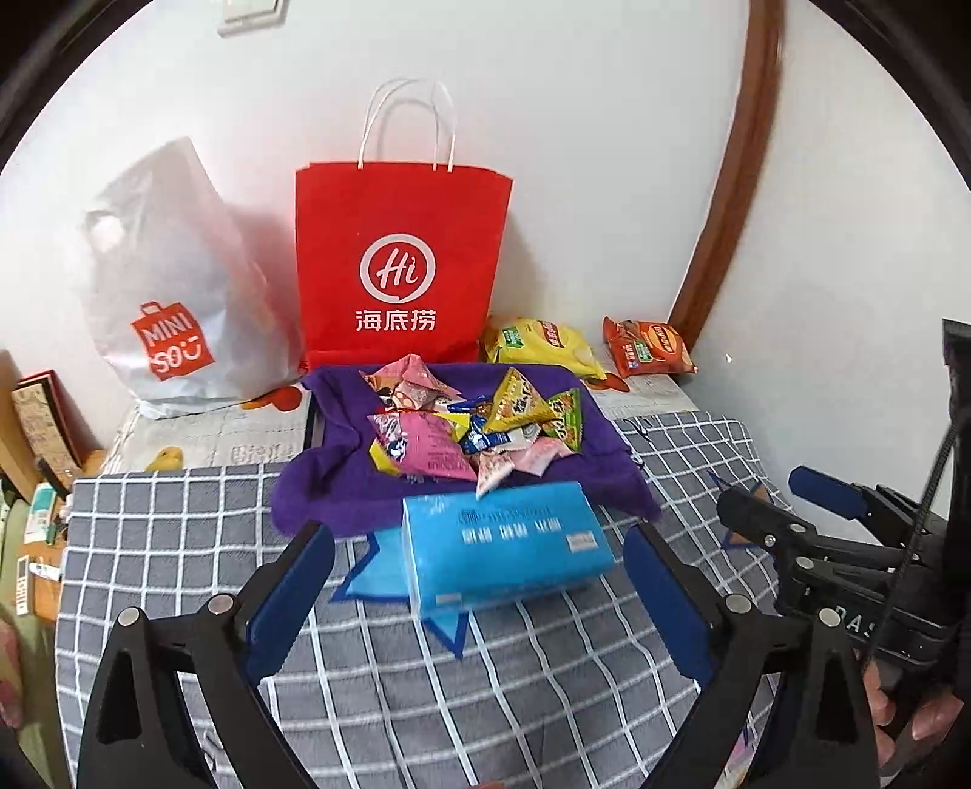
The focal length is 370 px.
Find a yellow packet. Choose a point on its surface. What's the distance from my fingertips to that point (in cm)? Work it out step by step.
Where the fingertips would meet: pixel (478, 518), depth ≈ 13.1 cm
Yellow packet: pixel (517, 403), depth ≈ 37.4 cm
Forward = object depth - fingertip depth = 37.4 - 13.1 = 24.3 cm
Right of the fingertips ≈ 3.9 cm
Down from the fingertips ≈ -5.2 cm
Distance = sqrt(forward^2 + right^2 + down^2) = sqrt(24.3^2 + 3.9^2 + (-5.2)^2) = 25.2 cm
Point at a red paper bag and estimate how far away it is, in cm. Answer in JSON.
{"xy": [395, 242], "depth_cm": 36.0}
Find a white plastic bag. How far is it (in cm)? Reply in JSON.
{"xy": [180, 316], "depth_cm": 28.5}
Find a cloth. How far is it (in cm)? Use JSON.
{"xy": [332, 483], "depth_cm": 33.5}
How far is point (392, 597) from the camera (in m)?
0.270
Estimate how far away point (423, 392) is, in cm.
39.4
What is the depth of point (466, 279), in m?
0.409
